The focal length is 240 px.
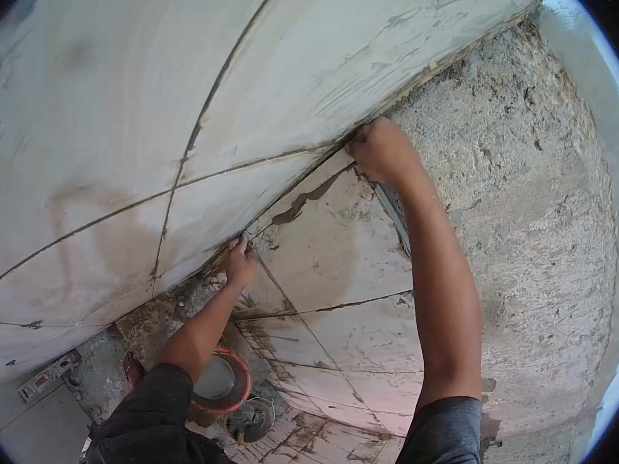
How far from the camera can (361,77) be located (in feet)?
0.543

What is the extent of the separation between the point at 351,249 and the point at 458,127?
29.2 centimetres

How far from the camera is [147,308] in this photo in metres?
0.829

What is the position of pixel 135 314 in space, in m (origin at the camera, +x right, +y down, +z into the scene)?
(-0.745, 0.356, 0.781)

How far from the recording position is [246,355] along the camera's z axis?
3.529ft

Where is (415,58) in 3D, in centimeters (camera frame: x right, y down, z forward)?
(10.5, -16.7, 16.7)

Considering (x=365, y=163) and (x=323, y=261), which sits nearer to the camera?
(x=365, y=163)

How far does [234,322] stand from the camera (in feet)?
3.520

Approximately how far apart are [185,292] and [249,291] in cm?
40.6

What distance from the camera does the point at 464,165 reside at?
0.924 ft

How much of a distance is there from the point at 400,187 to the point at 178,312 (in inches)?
41.23

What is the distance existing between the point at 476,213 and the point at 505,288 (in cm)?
15.4

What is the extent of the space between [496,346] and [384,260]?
32.8 centimetres

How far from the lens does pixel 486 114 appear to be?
0.229m

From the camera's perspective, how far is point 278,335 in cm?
83.9

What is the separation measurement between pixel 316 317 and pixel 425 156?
50.0cm

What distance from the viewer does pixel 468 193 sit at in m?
0.294

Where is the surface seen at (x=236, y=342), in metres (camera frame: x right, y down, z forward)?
(-0.375, 0.575, 1.096)

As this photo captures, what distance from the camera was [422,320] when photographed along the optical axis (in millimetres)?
258
